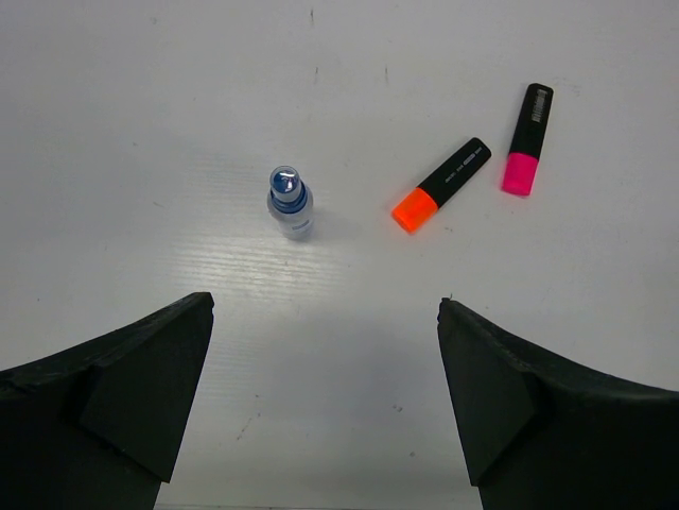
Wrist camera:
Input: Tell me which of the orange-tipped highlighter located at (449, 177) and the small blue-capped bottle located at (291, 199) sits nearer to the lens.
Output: The small blue-capped bottle
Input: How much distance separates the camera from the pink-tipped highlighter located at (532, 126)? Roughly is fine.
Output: 37 cm
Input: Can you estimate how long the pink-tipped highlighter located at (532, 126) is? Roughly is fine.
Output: 10 cm
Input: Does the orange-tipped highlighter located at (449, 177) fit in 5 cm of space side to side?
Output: Yes
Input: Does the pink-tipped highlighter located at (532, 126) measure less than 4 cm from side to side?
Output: Yes
